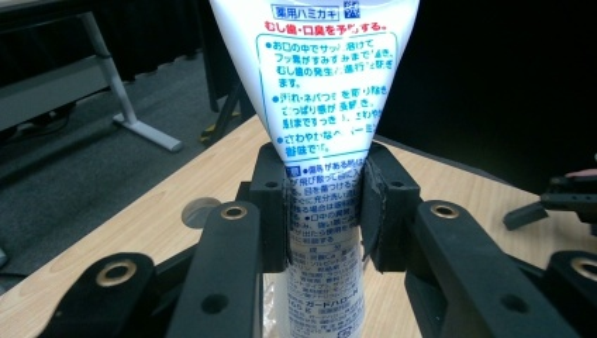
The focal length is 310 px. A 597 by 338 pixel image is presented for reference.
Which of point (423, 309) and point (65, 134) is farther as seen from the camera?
point (65, 134)

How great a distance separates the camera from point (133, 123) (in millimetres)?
1607

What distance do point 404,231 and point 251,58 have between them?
0.203ft

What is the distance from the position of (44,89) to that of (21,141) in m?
0.479

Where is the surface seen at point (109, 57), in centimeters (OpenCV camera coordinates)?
(-87.7, -52.0, 140.3)

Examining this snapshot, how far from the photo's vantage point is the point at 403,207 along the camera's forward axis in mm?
80

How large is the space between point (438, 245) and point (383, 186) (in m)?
0.022

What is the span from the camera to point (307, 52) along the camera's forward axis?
0.081 meters

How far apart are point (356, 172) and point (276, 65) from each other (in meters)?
0.039

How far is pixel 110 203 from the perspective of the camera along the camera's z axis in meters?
1.233

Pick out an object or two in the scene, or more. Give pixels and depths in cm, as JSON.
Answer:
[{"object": "white toothpaste tube", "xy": [324, 106], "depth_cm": 8.6}]

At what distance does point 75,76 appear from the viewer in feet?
4.384

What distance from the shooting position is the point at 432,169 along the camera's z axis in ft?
1.396

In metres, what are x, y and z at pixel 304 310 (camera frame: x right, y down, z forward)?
(0.002, 0.051, 0.110)

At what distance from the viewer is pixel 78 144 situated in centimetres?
152.6

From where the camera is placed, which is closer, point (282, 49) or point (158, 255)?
point (282, 49)

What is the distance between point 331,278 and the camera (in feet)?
0.339
